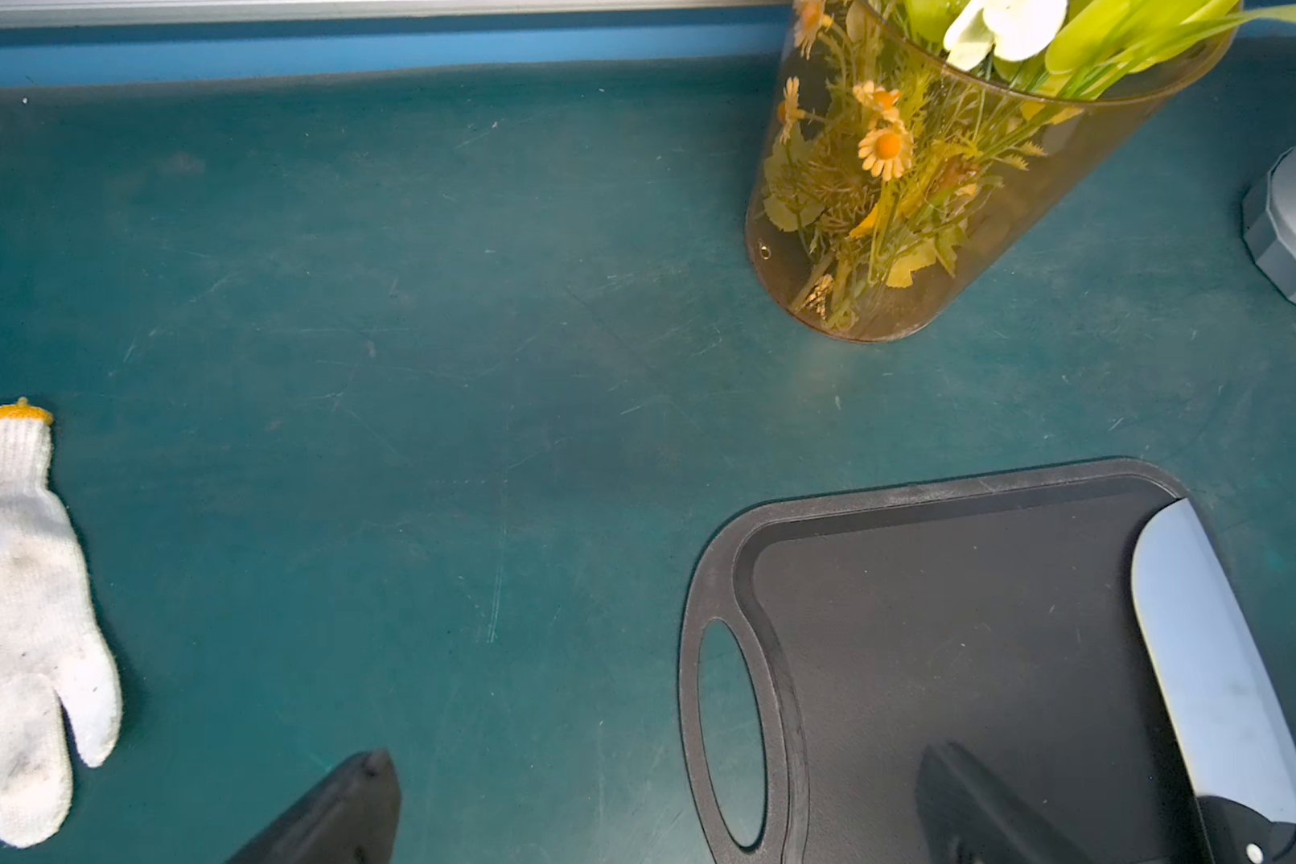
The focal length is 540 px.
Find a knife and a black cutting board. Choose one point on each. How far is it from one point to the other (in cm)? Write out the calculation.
Knife: pixel (1256, 805), depth ≈ 26.7 cm
Black cutting board: pixel (929, 615), depth ≈ 28.4 cm
Difference in the image plane ≈ 17.6 cm
Depth difference = 28.4 - 26.7 = 1.7 cm
Straight-line distance = sqrt(difference in the image plane^2 + depth difference^2) = sqrt(17.6^2 + 1.7^2) = 17.7 cm
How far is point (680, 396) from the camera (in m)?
0.31
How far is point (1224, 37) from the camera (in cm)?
18.7
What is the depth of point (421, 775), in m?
0.25
